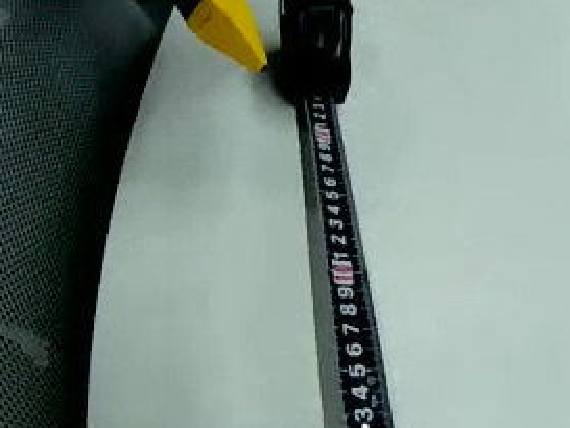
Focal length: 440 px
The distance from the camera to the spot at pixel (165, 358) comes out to 8.0 inches.
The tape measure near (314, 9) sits 10.4 inches from the camera.
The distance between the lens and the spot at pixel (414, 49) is 13.9 inches.
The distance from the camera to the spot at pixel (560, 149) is 11.0 inches.
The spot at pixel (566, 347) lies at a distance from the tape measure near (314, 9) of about 9.9 inches.
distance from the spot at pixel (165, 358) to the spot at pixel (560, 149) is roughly 11.7 inches
